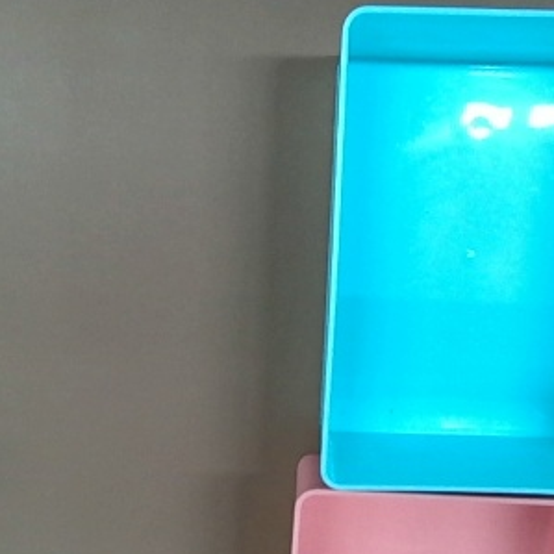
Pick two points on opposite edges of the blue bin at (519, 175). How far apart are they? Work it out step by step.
Physical size ≈ 31.9 cm
Opposite edges: (511, 492), (534, 11)
Apparent size = √((534 − 511)² + (492 − 11)²) = 482 px
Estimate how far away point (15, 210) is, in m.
0.57
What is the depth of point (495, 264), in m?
0.57
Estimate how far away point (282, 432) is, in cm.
60.2
